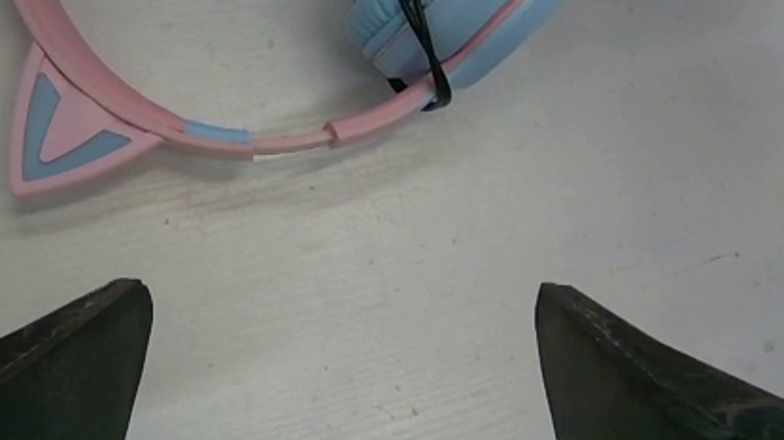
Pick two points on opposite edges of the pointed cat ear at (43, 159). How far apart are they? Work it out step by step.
Actual size: about 3.9 cm
Edge pixels: (16, 195), (89, 100)
Size in pixels = sqrt((89 - 16)^2 + (195 - 100)^2) = 120 px
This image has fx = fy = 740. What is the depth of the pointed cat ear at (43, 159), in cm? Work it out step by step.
Depth = focal length * actual size / size in pixels = 740 * 3.9 / 120 = 24.1 cm
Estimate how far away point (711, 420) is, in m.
0.079
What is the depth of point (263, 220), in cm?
28.8
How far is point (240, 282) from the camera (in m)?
0.282
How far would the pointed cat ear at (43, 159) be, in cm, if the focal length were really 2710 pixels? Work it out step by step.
Depth = focal length * actual size / size in pixels = 2710 * 3.9 / 120 = 88.1 cm
